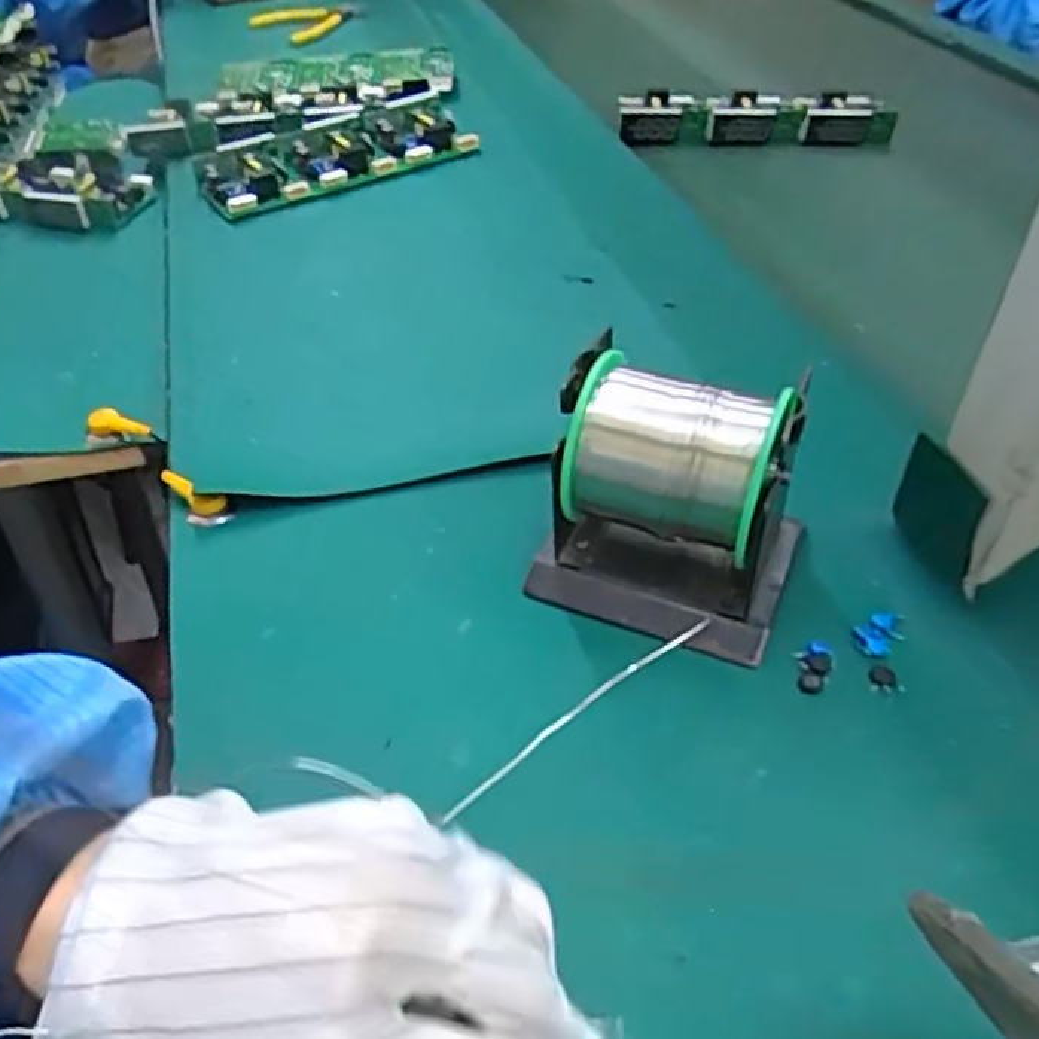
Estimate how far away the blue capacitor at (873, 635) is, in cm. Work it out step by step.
Edge pixels: (851, 635), (902, 635)
Physical size: about 1.9 cm
Size in the image = 902 - 851 = 51 px
Focal length: about 960 px
Distance = focal length * physical size / size in the image = 960 * 1.9 / 51 = 35.8 cm
